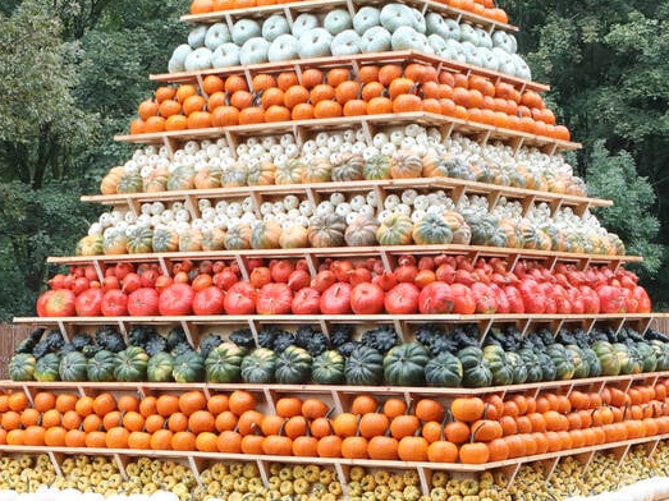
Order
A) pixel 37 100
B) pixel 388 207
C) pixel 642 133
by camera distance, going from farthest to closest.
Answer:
pixel 642 133, pixel 37 100, pixel 388 207

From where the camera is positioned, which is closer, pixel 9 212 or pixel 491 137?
pixel 491 137

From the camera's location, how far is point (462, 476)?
9.46 m

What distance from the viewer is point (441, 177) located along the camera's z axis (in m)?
10.3

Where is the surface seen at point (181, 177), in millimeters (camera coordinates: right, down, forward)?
(-1206, -578, 11360)

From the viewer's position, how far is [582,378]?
10.8 meters

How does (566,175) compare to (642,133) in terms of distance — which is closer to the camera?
(566,175)

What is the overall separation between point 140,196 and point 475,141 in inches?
107

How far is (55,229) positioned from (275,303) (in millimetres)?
13707

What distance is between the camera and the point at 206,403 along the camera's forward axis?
1051 cm

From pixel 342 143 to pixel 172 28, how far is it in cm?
1402

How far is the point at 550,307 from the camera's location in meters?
10.8

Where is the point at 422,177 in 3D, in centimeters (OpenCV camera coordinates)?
(63, -53, 1042)

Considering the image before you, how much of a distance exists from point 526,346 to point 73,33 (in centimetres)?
1783

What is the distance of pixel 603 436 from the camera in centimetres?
1078

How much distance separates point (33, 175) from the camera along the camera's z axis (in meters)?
27.5

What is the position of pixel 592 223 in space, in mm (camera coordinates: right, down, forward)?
(2234, -239, 12637)

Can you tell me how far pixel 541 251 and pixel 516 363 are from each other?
1.58 metres

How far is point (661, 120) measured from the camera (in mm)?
24955

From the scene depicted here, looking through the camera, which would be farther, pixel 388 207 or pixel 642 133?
pixel 642 133

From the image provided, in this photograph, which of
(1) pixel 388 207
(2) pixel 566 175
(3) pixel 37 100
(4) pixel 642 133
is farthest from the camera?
(4) pixel 642 133

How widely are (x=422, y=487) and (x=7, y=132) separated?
462 inches

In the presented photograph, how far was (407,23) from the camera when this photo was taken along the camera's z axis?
1112 cm
